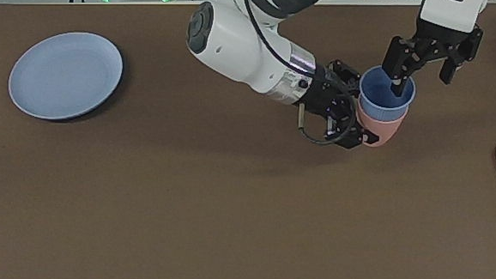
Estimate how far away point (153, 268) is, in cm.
87.7
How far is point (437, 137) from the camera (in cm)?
103.8
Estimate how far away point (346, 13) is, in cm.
123.8
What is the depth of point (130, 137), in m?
1.02
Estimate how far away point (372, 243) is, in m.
0.91
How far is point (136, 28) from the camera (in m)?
1.19
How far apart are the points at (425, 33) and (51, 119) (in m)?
0.75
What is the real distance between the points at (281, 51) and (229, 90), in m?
0.39
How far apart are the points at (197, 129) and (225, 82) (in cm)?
12.7
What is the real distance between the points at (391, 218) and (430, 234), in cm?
7.1
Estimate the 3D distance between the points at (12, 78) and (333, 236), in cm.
71.7
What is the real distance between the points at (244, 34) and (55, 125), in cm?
54.7
